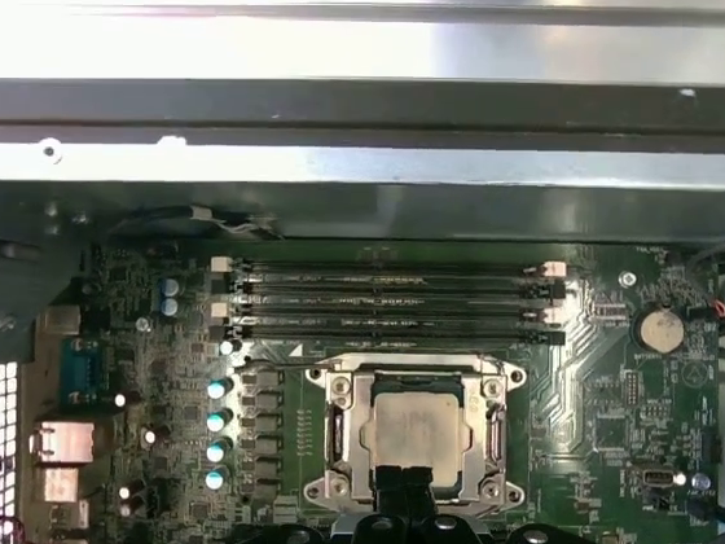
Quick one: depth of the spot at pixel (456,283)? Use a full sentence.
Measured from the camera, the spot at pixel (456,283) is 24.0 centimeters away.

Estimate the camera's range to the spot at pixel (127,539). Use a full sentence.
Relative to the camera, the spot at pixel (127,539) sits at a depth of 23.1 centimeters.

Estimate how far from the lens the spot at pixel (706,167) is. Use a full sentence.
The depth of the spot at pixel (706,167) is 9.3 centimeters.

Work out how far the spot at pixel (258,248) is from the camera's viewpoint. Use a full sentence.
In camera coordinates, the spot at pixel (258,248) has a depth of 24.2 centimeters.

Give an estimate of the distance between the spot at pixel (706,167) and the spot at pixel (127,539). Use a full sentence.
The distance from the spot at pixel (706,167) to the spot at pixel (127,539) is 26.2 centimeters.

Does the spot at pixel (27,450) lie beyond 28 centimeters of the camera?
no

In three-dimensional space, how far apart are the spot at pixel (27,450) and the spot at pixel (456,283)? Use a full sentence.
Between the spot at pixel (27,450) and the spot at pixel (456,283), the distance is 19.6 centimeters.

Kindly provide the distance between the spot at pixel (185,499) and the spot at pixel (258,248). Use a full sentence.
The 3D distance between the spot at pixel (185,499) and the spot at pixel (258,248) comes to 12.3 centimeters.

